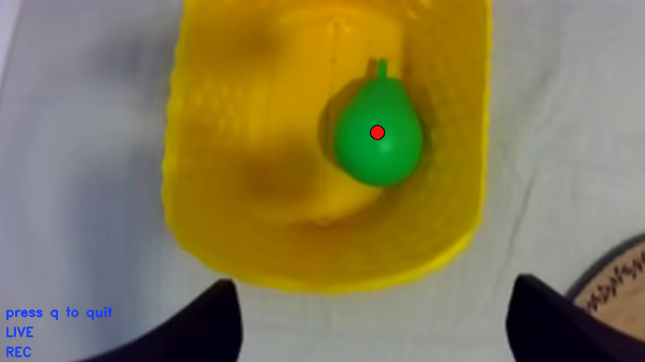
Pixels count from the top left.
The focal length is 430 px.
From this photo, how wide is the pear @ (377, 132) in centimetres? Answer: roughly 6.1cm
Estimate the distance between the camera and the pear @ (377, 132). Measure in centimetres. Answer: roughly 28.8cm
